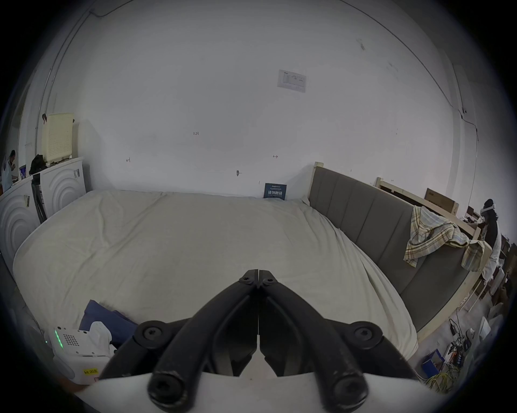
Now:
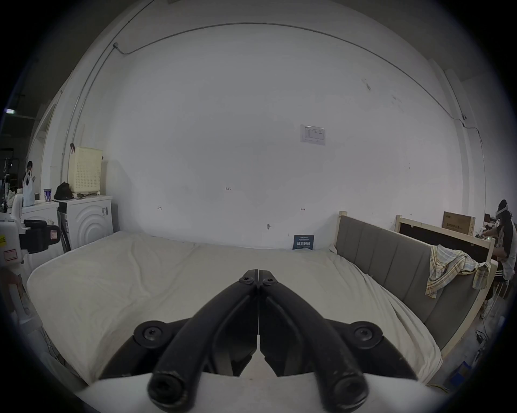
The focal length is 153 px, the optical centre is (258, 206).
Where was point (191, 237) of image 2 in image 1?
[159, 187]
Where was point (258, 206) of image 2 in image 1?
[227, 151]
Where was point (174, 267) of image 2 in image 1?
[136, 216]
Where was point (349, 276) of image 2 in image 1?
[319, 228]
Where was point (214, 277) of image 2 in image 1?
[174, 223]
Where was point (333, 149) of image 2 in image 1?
[314, 98]
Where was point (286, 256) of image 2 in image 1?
[256, 205]
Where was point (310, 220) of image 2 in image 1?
[283, 169]
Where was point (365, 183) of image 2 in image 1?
[346, 138]
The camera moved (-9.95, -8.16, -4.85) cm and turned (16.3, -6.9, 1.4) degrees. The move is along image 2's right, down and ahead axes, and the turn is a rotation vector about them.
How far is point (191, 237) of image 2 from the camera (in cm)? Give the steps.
Match in image 1: (159, 187)
Lens distortion: too large to triangulate
Estimated depth ~ 122.9 cm
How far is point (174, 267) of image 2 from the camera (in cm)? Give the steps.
Match in image 1: (136, 216)
Lens distortion: too large to triangulate
Estimated depth ~ 73.1 cm
